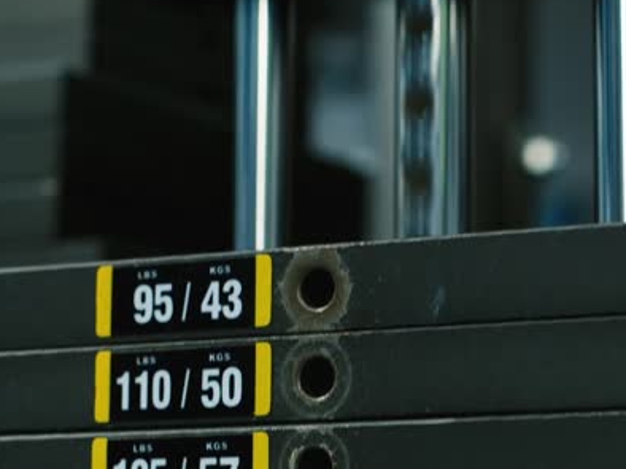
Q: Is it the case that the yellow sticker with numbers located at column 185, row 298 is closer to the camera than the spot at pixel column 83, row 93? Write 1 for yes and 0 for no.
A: 1
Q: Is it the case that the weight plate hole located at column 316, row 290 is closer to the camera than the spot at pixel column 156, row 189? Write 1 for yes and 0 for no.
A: 1
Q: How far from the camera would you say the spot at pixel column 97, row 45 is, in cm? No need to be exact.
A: The spot at pixel column 97, row 45 sits about 107 cm away.
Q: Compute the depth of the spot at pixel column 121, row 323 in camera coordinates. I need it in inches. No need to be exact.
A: Close to 31 in.
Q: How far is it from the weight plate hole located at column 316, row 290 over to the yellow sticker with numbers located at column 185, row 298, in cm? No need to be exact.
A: About 4 cm, straight-line.
